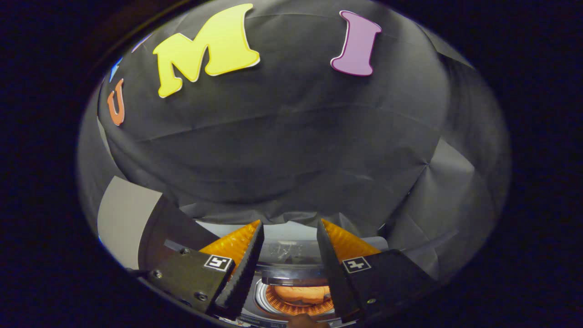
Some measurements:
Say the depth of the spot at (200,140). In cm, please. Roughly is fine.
Close to 43 cm.
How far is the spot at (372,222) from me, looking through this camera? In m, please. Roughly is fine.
0.67 m, roughly.
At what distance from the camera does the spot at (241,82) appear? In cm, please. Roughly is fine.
It's about 30 cm away.
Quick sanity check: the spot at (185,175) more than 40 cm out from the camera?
yes
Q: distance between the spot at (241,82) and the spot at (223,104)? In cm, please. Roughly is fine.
It's about 9 cm.
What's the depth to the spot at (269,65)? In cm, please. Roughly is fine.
I'd estimate 27 cm.
